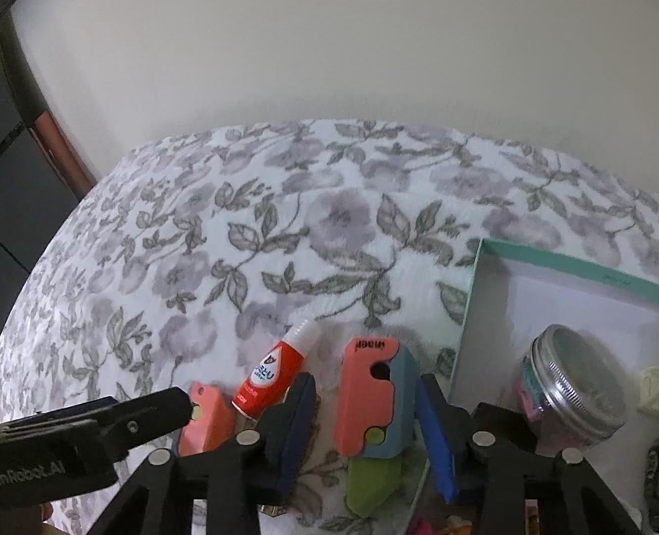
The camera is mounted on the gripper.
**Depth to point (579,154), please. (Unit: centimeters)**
Depth: 26.4 centimeters.

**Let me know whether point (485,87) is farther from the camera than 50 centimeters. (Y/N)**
N

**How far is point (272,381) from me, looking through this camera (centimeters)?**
I'd estimate 17.4 centimeters.

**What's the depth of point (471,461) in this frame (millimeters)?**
About 63 millimeters.

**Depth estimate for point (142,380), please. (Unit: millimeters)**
About 219 millimeters from the camera.

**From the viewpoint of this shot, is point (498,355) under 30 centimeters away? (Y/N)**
Y

